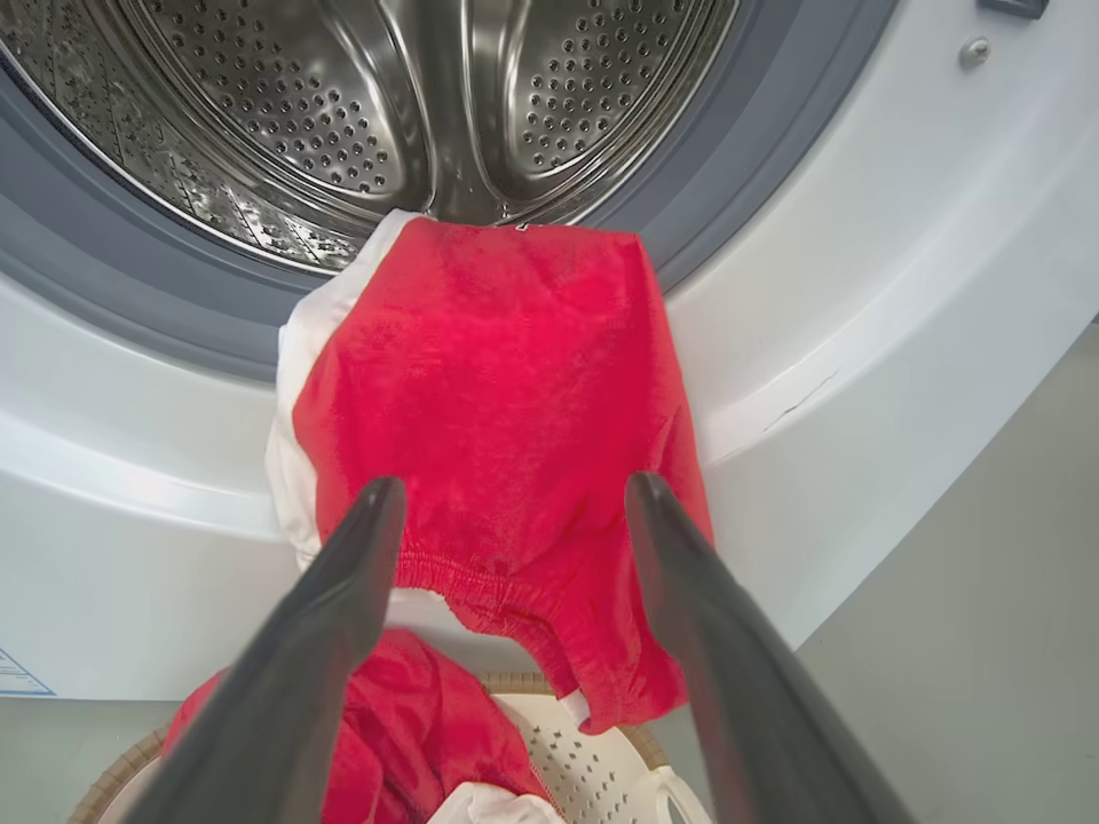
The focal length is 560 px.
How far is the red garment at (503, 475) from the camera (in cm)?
19.4
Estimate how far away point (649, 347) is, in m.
0.184
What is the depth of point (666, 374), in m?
0.185
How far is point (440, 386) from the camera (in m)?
0.189
